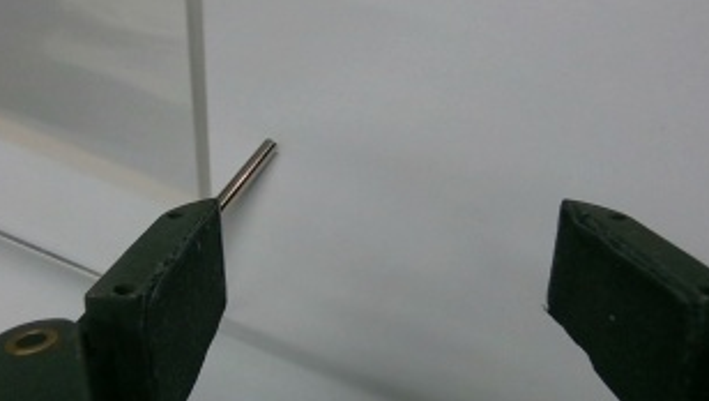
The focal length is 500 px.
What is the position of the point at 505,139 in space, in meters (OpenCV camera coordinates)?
(0.059, -0.024, 0.197)

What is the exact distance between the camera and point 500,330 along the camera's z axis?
0.495ft

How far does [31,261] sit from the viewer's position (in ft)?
0.525

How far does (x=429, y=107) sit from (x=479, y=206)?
0.050m

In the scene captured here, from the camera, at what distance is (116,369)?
6.7 centimetres

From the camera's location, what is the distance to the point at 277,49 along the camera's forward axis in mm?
217

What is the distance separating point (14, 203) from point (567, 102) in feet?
0.704

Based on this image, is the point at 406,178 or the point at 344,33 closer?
the point at 406,178

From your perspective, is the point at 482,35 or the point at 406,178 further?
the point at 482,35

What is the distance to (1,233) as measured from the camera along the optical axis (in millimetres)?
163

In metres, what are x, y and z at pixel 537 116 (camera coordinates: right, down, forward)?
(0.075, -0.034, 0.205)

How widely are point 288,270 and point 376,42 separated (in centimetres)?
11.9

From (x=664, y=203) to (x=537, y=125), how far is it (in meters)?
0.054

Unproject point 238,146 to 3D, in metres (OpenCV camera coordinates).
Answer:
(-0.043, -0.020, 0.184)

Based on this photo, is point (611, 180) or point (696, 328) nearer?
point (696, 328)

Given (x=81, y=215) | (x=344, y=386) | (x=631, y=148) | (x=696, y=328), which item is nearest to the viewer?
(x=696, y=328)

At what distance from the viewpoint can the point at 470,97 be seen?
208 millimetres

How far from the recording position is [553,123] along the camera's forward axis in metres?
0.204

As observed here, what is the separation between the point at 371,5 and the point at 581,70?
10.1cm

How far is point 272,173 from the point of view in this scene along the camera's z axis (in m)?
0.178

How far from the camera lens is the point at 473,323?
0.497 ft

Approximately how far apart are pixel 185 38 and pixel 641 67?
0.673 ft

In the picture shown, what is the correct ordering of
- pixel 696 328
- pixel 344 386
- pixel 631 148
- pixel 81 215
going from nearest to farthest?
pixel 696 328
pixel 344 386
pixel 81 215
pixel 631 148
